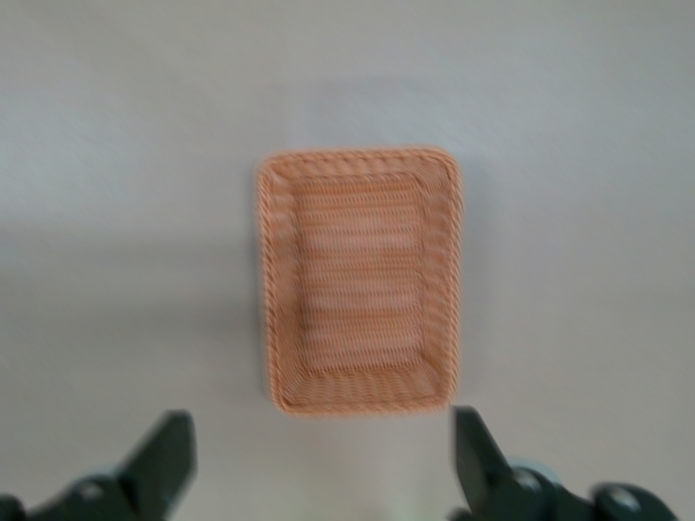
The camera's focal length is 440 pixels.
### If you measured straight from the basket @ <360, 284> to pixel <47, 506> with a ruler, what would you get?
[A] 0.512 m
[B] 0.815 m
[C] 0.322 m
A

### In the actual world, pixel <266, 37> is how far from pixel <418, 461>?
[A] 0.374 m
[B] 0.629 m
B

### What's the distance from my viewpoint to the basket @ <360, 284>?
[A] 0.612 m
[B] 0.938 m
A

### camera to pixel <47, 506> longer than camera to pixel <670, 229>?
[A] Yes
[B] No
B

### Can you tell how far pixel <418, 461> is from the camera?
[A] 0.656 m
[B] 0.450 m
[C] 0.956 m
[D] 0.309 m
A

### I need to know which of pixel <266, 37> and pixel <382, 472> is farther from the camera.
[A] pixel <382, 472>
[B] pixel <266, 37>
A

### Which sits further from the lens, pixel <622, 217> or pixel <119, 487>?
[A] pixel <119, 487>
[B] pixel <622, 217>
B

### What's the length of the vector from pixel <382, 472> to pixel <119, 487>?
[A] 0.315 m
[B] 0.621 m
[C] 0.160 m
B

